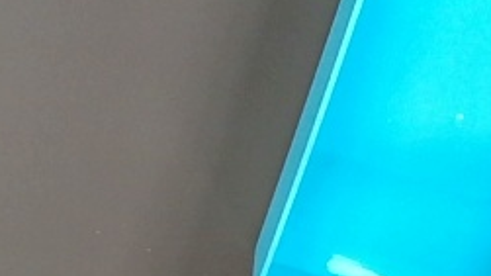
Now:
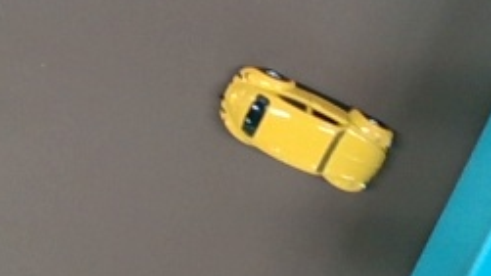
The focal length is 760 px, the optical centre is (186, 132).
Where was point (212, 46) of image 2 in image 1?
[88, 12]
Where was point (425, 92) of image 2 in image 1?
[269, 40]
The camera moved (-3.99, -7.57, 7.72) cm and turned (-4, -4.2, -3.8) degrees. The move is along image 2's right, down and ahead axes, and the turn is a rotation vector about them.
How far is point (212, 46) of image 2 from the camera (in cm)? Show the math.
In image 1: (88, 12)
Lens distortion: small
With the camera's turn undone = (88, 12) rotated by (4, 4.2, 3.8) degrees = (153, -47)
Parallax in y = -47 - 46 = -93 px
Pixels from centre = -47 - 132 = -179 px
Depth = (focal length * move down - pixels from centre * move ahead) / parallax = (760 * (-7.57) - (-179) * 7.72) / (-93) = (-5753.2 - (-1381.88)) / (-93) = -4371.32 / (-93) = 47.0 cm
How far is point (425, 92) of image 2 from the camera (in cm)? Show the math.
In image 1: (269, 40)
Lens distortion: small
With the camera's turn undone = (269, 40) rotated by (4, 4.2, 3.8) degrees = (335, -8)
Parallax in y = -8 - 92 = -100 px
Pixels from centre = -8 - 132 = -140 px
Depth = (focal length * move down - pixels from centre * move ahead) / parallax = (760 * (-7.57) - (-140) * 7.72) / (-100) = (-5753.2 - (-1080.8)) / (-100) = -4672.4 / (-100) = 46.7 cm
